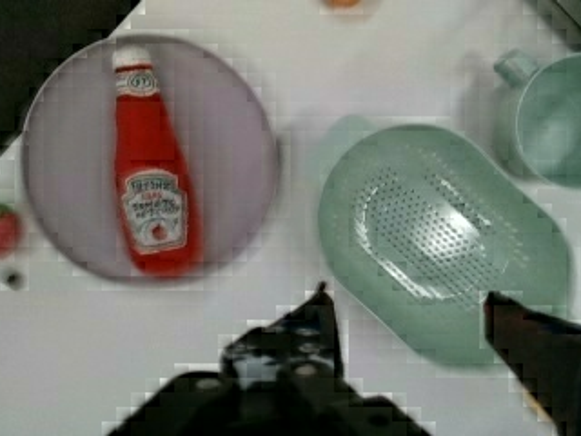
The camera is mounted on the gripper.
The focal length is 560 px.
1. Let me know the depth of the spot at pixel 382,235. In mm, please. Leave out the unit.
544
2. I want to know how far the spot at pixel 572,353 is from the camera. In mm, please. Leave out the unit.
129
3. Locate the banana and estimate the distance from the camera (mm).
banana not visible
